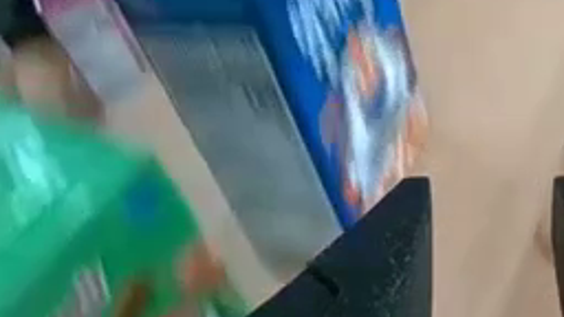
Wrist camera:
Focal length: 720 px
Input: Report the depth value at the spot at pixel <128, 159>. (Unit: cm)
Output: I'd estimate 12.6 cm.
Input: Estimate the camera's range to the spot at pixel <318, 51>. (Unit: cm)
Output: That's 18.9 cm.
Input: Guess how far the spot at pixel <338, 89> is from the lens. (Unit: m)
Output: It's 0.202 m away.
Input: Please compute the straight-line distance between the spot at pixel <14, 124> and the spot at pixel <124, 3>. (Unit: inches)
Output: Straight line: 2.1 in.
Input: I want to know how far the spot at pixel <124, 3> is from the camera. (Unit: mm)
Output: Close to 179 mm.
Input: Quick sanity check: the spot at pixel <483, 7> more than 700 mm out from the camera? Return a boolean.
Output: false
